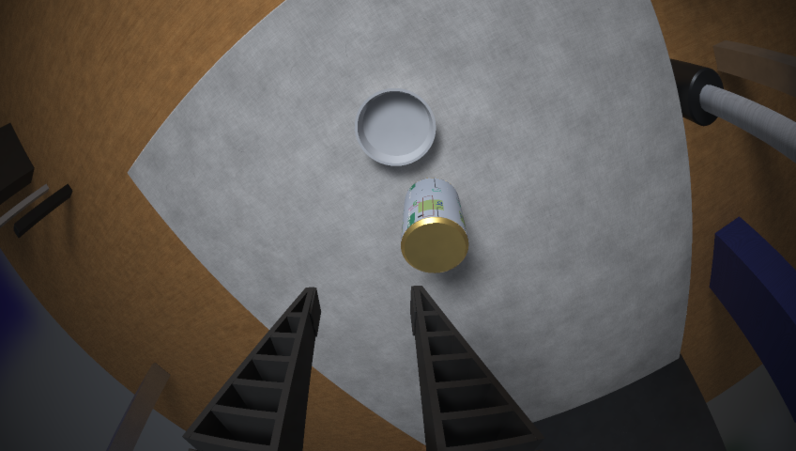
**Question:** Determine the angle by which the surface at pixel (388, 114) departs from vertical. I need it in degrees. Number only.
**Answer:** 90

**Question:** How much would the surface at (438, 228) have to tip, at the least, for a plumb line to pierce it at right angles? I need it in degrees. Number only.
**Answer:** 0

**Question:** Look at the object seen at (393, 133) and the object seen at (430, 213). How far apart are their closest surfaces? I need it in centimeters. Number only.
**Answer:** 3.2

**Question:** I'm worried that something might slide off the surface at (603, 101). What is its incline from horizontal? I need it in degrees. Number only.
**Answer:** 0

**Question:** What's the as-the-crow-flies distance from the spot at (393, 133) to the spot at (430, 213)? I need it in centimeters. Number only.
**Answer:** 11.8

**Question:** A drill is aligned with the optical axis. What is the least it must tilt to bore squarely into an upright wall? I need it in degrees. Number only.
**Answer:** 58

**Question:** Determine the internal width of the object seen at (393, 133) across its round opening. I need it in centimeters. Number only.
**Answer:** 8.9

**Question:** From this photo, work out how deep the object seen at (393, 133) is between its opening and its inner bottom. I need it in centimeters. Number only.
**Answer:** 1.7

